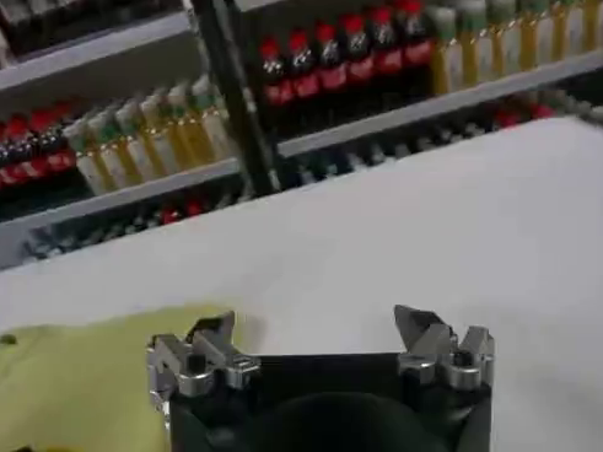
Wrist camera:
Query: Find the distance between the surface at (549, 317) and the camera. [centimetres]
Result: 27.4 centimetres
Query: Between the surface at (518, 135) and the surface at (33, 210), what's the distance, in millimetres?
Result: 1207 millimetres
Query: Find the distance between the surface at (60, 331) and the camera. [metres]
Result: 0.408 metres
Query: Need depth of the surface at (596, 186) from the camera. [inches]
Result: 15.6 inches
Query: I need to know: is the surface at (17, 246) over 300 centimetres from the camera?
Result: no
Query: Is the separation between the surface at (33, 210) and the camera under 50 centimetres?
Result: no
